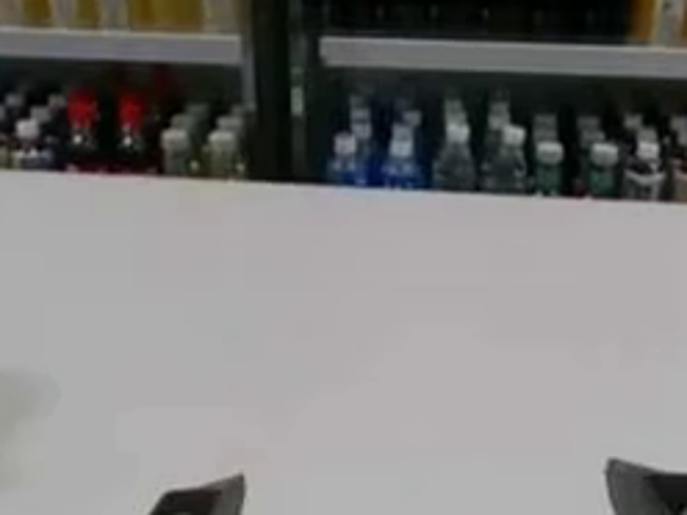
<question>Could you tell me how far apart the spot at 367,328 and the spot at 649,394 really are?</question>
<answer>They're about 140 millimetres apart.</answer>
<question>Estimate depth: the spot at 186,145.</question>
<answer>Somewhere near 1377 millimetres.</answer>
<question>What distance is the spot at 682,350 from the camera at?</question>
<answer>Roughly 438 millimetres from the viewpoint.</answer>
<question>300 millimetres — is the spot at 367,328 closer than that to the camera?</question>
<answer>no</answer>
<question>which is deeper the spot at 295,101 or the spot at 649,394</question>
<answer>Probably the spot at 295,101.</answer>
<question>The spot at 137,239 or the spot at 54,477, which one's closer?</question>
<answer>The spot at 54,477, by the look of it.</answer>
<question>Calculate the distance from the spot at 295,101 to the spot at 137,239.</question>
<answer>My estimate is 742 millimetres.</answer>
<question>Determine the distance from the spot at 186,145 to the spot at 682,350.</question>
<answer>About 1040 millimetres.</answer>
